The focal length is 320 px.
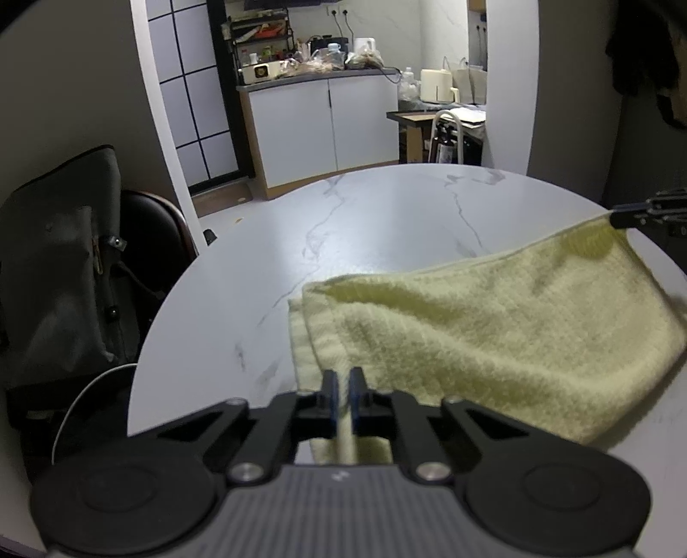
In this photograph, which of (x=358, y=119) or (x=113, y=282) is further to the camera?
(x=358, y=119)

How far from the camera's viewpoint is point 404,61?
2.046 meters

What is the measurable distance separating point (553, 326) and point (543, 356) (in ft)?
0.100

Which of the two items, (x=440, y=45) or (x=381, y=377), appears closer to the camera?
(x=381, y=377)

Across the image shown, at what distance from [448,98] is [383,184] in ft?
6.592

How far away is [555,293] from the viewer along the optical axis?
203 mm

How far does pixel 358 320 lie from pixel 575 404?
0.458 ft

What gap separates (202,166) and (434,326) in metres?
2.480

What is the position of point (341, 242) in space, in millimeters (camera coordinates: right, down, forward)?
(1, -54, 284)

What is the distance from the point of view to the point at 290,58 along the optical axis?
59.93 inches

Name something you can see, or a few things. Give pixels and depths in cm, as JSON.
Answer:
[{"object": "chair", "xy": [155, 241], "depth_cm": 50.7}]

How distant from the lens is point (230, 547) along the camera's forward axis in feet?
0.122

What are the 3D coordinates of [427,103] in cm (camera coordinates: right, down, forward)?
(60.7, -138.5, 183.6)

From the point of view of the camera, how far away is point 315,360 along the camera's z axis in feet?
0.609

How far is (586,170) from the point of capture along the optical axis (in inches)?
44.65

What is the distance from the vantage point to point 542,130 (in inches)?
34.99

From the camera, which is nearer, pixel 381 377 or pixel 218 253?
pixel 381 377

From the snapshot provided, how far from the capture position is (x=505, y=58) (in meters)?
0.801
